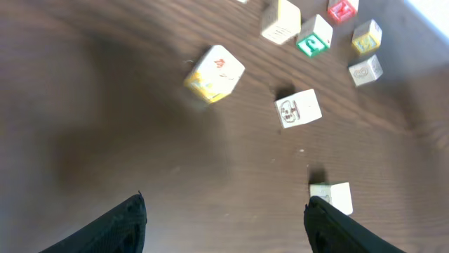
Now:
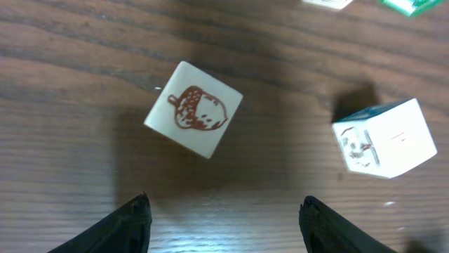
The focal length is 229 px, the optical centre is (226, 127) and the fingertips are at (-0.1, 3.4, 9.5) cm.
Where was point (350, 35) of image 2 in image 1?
[283, 58]
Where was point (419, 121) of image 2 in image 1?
[314, 98]
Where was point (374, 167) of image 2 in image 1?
[297, 121]
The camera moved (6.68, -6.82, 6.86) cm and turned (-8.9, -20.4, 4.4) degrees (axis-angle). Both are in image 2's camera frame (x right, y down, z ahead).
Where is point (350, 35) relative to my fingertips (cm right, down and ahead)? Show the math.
Same point in image 1: (283, 58)
Lens distortion: small
Corrected for the turn = (283, 58) rotated by (8.9, 20.4, -4.4) degrees = (382, -9)
Parallax in y = -9 − 35 = -44 px
Pixels from centre = -9 − 127 = -136 px
Depth = (focal length × move down − pixels from centre × move ahead) / parallax = (229 × (-6.82) − (-136) × 6.86) / (-44) = (-1561.78 − (-932.96)) / (-44) = -628.82 / (-44) = 14.3 cm
Right of the camera = (x − centre x) × depth / focal length = (350 − 226) × 14.3 / 229 = 7.7 cm
Down from the camera = (y − centre y) × depth / focal length = (35 − 127) × 14.3 / 229 = -5.7 cm
From the fingertips = (right, down, depth) − fingertips = (7.7, -5.7, 14.3) − (-0.1, 3.4, 9.5) = (7.8, -9.1, 4.8) cm
Between the fingers? no
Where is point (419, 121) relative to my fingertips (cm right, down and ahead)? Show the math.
Same point in image 1: (314, 98)
Lens distortion: small
Corrected for the turn = (314, 98) rotated by (8.9, 20.4, -4.4) degrees = (430, 36)
Parallax in y = 36 − 121 = -85 px
Pixels from centre = 36 − 127 = -91 px
Depth = (focal length × move down − pixels from centre × move ahead) / parallax = (229 × (-6.82) − (-91) × 6.86) / (-85) = (-1561.78 − (-624.26)) / (-85) = -937.52 / (-85) = 11.0 cm
Right of the camera ≈ 9.5 cm
Down from the camera ≈ -0.3 cm
From the fingertips = (right, down, depth) − fingertips = (9.5, -0.3, 11.0) − (-0.1, 3.4, 9.5) = (9.6, -3.7, 1.5) cm
Between the fingers? no
